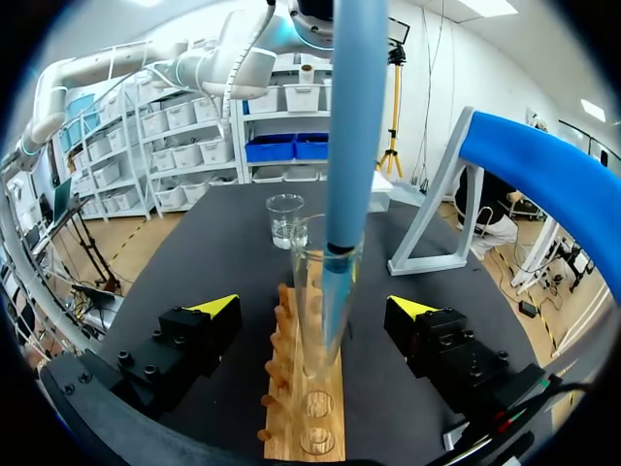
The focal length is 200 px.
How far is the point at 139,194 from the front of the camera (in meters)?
1.74

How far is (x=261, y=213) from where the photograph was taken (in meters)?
0.48

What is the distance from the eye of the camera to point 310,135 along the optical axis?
2.05 metres

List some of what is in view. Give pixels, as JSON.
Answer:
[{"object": "test tube", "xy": [306, 278]}, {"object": "wooden rack", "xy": [288, 433]}]

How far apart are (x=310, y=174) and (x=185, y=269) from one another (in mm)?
1800

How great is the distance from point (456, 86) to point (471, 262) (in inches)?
107.95

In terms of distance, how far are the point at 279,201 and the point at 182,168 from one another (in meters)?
1.91

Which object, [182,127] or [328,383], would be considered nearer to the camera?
[328,383]

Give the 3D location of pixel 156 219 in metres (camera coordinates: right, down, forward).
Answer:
(-1.885, -0.081, 1.921)

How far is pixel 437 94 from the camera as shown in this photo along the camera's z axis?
1.77m

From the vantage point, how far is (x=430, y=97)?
1802mm

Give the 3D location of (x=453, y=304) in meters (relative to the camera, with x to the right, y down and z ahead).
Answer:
(0.216, 0.120, 0.247)

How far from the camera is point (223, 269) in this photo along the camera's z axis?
322 mm

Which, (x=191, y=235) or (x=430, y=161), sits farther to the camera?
(x=430, y=161)

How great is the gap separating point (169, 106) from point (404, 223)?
2.69m

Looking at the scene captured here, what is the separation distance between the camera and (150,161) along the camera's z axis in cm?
187.2

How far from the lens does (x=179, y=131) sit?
4.845 ft

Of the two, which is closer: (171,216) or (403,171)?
(171,216)
